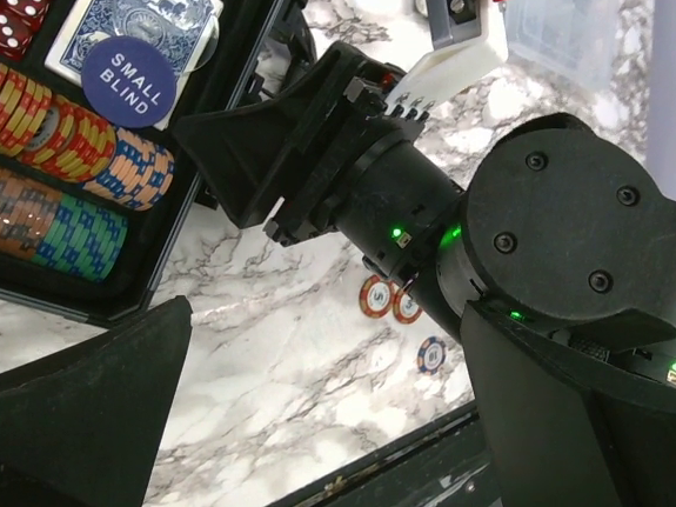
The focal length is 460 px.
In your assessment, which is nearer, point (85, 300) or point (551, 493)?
point (551, 493)

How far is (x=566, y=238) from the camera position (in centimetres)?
12.6

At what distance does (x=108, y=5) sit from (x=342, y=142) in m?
0.158

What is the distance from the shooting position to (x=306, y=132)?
202mm

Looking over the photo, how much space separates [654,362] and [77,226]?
0.889 feet

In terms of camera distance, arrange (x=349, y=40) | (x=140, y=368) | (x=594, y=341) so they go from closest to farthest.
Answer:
(x=140, y=368) < (x=594, y=341) < (x=349, y=40)

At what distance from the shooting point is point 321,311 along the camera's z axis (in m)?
0.385

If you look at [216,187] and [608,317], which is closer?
[608,317]

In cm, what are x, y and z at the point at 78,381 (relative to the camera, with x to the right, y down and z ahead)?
(-5.1, 2.5, 9.0)

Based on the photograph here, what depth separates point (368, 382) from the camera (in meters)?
0.425

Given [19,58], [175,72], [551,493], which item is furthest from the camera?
[175,72]

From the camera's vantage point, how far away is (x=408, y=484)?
0.476 m

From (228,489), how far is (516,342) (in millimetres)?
321

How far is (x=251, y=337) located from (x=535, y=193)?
0.265m

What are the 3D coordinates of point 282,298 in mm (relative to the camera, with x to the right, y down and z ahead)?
(-43, 35, 362)

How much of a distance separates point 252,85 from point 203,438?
0.813ft

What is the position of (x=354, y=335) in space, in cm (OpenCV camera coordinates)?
(1.5, 7.3, 40.9)

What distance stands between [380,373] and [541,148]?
33.4 cm

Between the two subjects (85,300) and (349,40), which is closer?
(85,300)

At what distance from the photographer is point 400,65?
0.408 meters

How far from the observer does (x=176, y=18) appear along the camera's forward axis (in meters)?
0.264

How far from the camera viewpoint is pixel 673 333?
12.5 cm

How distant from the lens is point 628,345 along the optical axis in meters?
0.152
